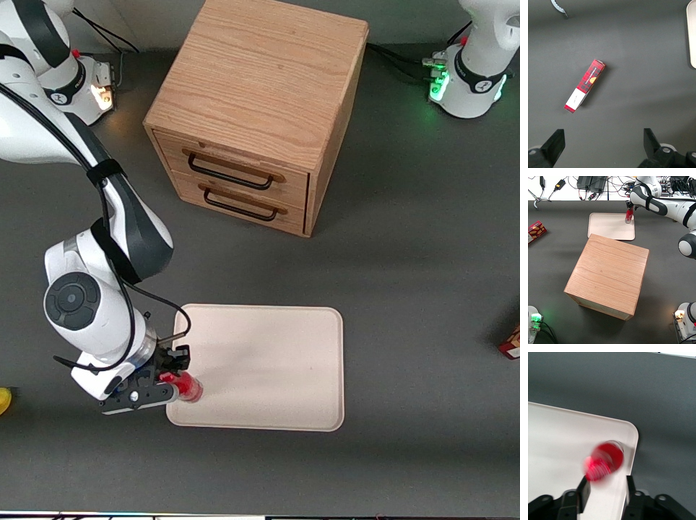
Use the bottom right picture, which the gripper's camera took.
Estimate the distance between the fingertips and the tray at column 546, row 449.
Distance is 0.224 m.
